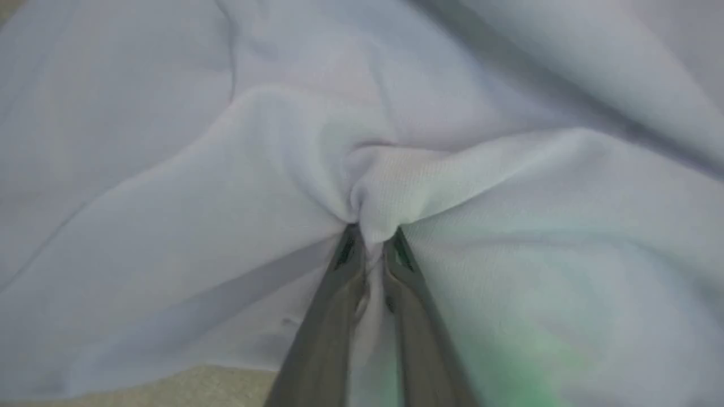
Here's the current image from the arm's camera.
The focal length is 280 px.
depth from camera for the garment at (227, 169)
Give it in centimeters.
9.2 cm
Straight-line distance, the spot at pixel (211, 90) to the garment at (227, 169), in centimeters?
2.9 cm
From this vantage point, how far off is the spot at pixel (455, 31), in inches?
3.4 in
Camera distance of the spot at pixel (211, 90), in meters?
0.095 m
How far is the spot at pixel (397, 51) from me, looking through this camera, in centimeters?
9.0 cm
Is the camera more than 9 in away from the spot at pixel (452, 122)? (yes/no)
no
